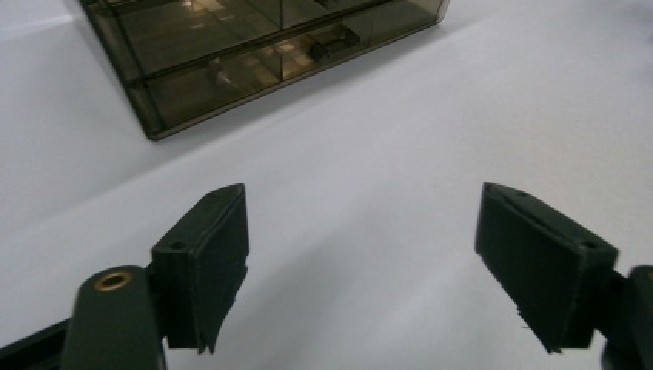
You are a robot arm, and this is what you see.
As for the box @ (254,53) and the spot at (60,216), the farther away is the box @ (254,53).
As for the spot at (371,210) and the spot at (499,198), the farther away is the spot at (371,210).
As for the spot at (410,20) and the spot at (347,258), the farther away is the spot at (410,20).
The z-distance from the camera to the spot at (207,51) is six inches.
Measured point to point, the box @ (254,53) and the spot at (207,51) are one inch apart.
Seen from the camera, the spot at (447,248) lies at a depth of six inches.
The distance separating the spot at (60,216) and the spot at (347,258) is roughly five inches.
